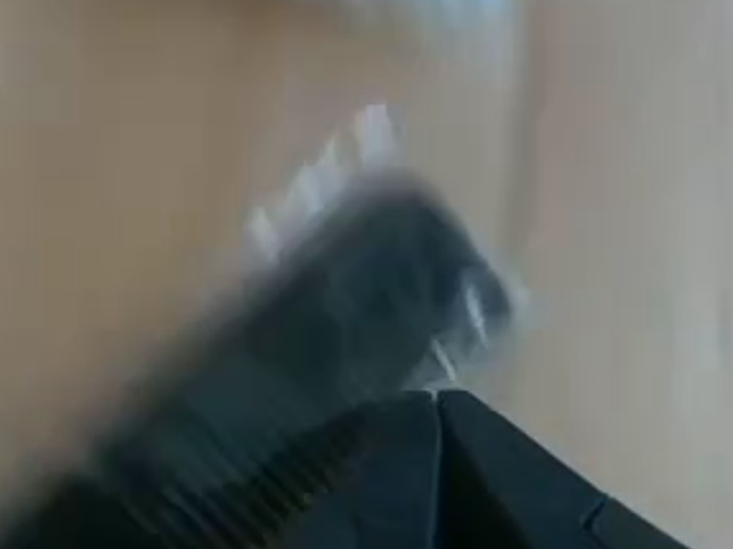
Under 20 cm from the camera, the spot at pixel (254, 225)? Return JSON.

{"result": true}

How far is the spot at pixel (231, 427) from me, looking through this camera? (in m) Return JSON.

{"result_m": 0.109}

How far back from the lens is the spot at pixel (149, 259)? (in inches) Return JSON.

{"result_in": 4.4}

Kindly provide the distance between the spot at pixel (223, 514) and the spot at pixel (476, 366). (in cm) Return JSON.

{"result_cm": 4.4}

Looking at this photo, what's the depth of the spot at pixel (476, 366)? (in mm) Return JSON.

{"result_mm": 127}

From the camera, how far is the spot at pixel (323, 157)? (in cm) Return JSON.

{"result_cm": 12.7}

